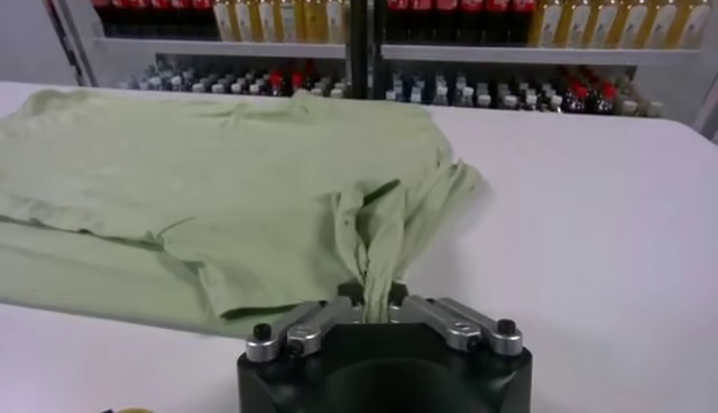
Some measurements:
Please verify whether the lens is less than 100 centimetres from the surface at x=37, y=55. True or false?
false
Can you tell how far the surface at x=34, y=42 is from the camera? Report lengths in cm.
202.2 centimetres
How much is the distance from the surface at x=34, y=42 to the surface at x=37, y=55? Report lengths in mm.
74 millimetres
